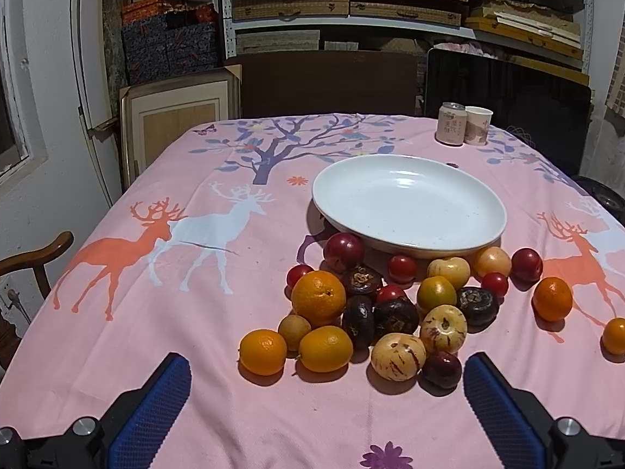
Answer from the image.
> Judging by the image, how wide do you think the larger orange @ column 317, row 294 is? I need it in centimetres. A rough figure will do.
4 cm
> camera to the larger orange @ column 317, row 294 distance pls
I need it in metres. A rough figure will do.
0.27 m
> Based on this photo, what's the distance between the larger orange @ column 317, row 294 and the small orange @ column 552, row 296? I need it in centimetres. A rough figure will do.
23 cm
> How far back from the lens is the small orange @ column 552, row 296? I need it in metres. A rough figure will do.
0.27 m
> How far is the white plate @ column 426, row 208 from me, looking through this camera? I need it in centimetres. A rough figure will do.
44 cm
